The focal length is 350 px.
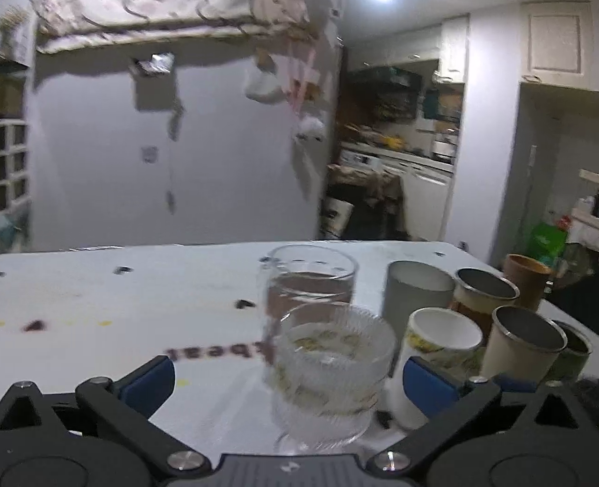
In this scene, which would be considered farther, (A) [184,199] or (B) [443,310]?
(A) [184,199]

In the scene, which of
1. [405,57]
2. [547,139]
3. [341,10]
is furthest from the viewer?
[405,57]

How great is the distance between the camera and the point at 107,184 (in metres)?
1.09

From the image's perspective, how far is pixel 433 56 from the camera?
215.5cm

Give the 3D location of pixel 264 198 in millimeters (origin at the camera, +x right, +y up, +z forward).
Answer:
(-130, 173, 1314)

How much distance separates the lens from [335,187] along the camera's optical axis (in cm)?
146.0

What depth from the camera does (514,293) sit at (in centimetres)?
35.3

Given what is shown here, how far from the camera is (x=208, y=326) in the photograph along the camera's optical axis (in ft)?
1.33

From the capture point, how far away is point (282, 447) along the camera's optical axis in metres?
0.25

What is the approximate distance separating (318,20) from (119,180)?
939 millimetres

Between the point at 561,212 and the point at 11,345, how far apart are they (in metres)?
2.47

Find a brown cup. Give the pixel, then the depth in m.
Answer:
(526, 280), 0.386 m

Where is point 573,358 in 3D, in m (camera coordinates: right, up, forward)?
(0.293, -0.111, 0.269)

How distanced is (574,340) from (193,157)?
3.905 feet

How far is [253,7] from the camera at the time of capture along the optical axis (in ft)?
3.35

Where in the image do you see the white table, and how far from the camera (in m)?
(79, 310), 0.391 m

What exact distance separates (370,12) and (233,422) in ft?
8.92

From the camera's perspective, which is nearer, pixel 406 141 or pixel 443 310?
pixel 443 310

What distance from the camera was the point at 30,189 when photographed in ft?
3.19
